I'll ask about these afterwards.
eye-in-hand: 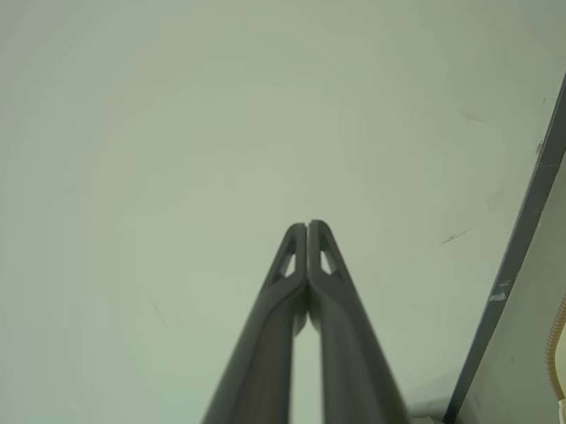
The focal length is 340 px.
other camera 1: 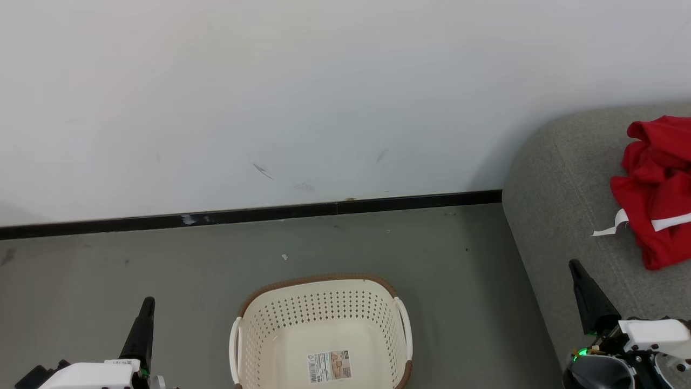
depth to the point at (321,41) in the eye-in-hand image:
18.2 inches.
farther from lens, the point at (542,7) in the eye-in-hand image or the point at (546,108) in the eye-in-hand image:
The point at (546,108) in the eye-in-hand image.
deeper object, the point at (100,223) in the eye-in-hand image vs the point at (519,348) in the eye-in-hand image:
The point at (519,348) in the eye-in-hand image.
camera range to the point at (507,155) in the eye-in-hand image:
23.4 inches.
